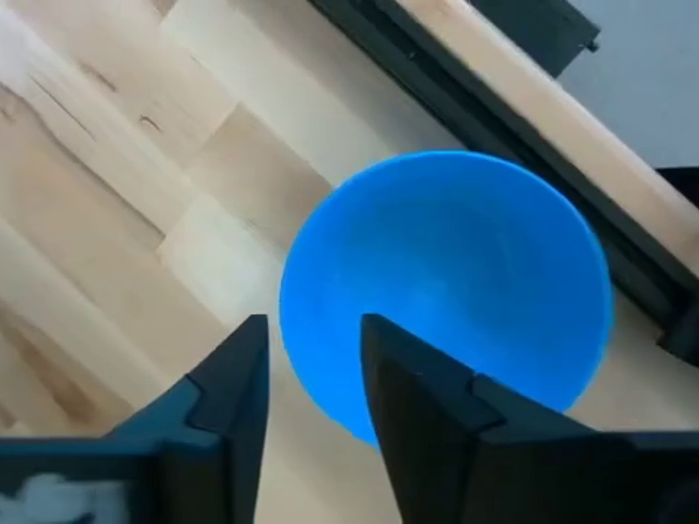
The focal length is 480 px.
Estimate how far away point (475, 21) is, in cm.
19.4
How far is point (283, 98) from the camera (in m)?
0.221
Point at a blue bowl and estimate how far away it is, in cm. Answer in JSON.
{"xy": [446, 245], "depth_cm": 21.1}
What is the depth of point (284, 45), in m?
0.217
